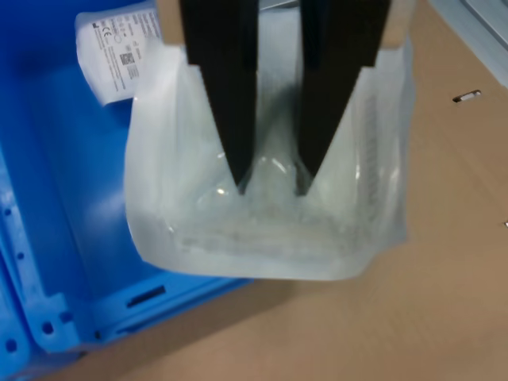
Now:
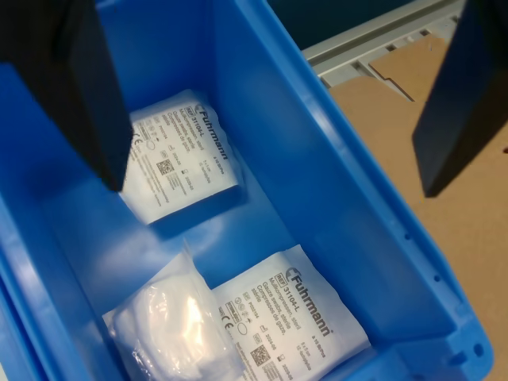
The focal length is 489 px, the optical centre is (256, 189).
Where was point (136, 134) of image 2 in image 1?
[106, 27]
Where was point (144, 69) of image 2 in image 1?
out of view
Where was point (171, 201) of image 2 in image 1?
[127, 88]
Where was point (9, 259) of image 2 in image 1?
out of view
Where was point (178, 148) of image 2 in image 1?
[141, 45]
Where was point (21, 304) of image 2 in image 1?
out of view
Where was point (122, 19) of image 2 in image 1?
out of view
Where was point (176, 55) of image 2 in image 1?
out of view
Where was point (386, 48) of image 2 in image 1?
out of view
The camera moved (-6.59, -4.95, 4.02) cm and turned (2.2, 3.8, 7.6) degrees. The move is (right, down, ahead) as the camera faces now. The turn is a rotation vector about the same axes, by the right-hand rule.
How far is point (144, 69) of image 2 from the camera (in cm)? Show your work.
Same point in image 1: out of view, so can't triangulate
Depth ≈ 28.3 cm
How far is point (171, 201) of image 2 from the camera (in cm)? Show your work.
Same point in image 1: (127, 88)
Lens distortion: small
With the camera's turn undone = (127, 88) rotated by (-2.2, -3.8, -7.6) degrees = (81, 126)
Disparity in x = 81 - 171 = -90 px
Pixels from centre = 81 - 256 = -175 px
Depth = (focal length * move right - pixels from centre * move ahead) / disparity = (489 * (-6.59) - (-175) * 4.02) / (-90) = (-3222.51 - (-703.5)) / (-90) = -2519.01 / (-90) = 28.0 cm
